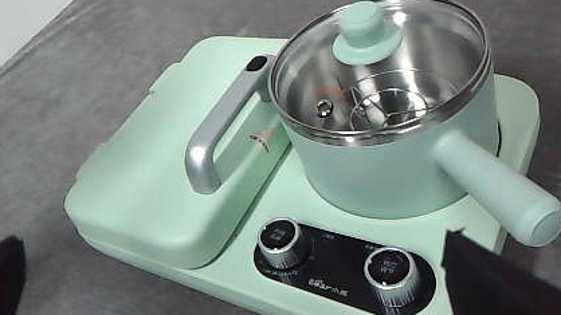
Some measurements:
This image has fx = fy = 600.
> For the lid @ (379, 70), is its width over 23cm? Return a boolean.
false
